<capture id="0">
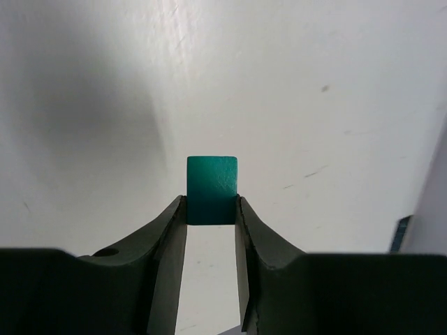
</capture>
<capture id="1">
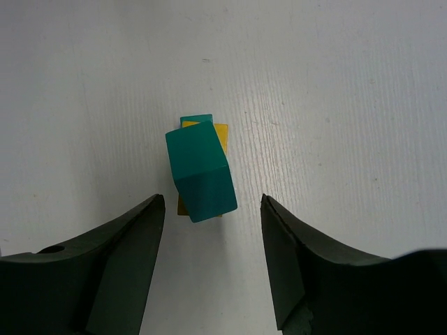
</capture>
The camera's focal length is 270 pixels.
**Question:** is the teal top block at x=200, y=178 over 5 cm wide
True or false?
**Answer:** False.

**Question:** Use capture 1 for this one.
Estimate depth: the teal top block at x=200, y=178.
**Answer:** 12.2 cm.

